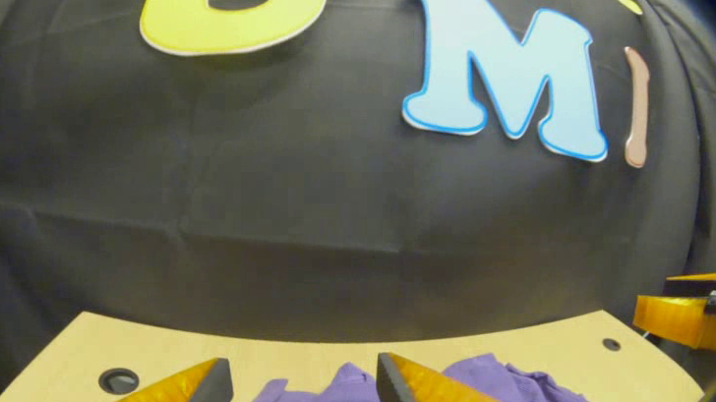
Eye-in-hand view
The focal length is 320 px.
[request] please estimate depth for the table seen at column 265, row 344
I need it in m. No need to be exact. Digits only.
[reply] 0.43
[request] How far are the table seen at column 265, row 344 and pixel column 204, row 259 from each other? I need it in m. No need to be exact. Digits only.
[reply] 0.18
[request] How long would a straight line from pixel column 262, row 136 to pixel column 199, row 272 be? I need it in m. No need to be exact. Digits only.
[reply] 0.26
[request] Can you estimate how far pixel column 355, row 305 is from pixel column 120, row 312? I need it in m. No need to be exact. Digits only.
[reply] 0.43
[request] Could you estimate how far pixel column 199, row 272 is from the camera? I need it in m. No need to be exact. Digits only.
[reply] 0.43
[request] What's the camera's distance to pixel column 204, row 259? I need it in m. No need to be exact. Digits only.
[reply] 0.42
